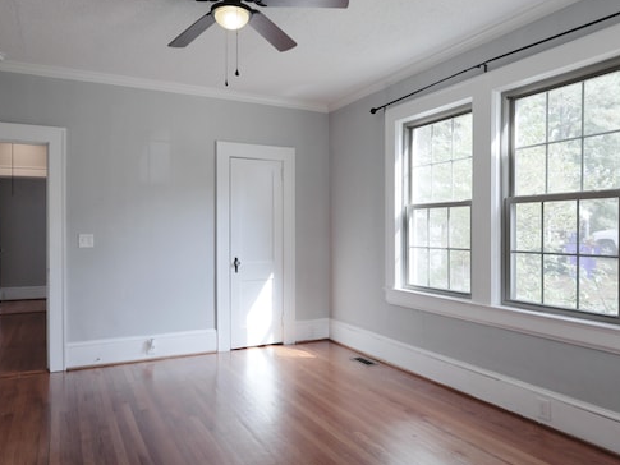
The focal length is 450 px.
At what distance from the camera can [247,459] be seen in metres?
2.52

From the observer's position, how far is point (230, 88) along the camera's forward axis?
183 inches

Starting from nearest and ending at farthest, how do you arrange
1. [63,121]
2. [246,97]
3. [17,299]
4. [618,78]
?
1. [618,78]
2. [63,121]
3. [246,97]
4. [17,299]

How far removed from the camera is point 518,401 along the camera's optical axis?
3205mm

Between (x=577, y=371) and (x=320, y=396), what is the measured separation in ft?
5.64

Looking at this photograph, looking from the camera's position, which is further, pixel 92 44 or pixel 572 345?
pixel 92 44

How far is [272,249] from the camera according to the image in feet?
16.5

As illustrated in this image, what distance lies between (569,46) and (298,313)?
3.54 m

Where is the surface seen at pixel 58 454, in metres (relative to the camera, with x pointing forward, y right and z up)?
(2.49, -1.44, -1.27)

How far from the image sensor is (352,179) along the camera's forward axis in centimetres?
498

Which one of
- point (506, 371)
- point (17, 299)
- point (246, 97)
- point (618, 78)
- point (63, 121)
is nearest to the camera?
point (618, 78)

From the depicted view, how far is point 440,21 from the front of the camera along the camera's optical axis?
3247mm

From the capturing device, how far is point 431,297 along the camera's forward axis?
3921 millimetres

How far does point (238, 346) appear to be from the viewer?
4837mm

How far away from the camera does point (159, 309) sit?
4410mm

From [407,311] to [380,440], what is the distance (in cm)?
159

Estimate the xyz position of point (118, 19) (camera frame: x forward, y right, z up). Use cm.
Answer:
(305, -133, 147)

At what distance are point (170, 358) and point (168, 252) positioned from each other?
106 centimetres

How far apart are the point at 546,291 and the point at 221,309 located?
2.98m

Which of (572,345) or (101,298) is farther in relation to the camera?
(101,298)

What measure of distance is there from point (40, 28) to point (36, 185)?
6018mm

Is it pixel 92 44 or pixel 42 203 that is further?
pixel 42 203

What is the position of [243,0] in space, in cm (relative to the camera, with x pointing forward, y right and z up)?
(250, -37, 128)
